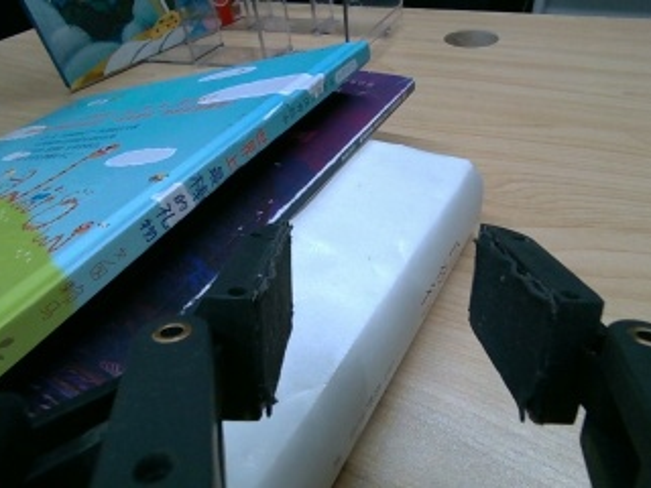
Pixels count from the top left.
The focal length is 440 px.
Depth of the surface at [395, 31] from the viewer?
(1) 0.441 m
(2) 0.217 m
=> (1)
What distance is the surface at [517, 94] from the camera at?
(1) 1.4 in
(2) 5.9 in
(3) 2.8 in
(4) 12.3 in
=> (4)
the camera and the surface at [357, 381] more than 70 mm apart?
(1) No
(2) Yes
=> (2)
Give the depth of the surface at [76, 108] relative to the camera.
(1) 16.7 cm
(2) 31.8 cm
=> (2)
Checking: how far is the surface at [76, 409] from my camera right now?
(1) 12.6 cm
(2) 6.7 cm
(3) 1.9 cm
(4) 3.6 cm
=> (2)
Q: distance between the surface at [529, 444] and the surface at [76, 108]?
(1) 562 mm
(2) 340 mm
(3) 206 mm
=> (2)
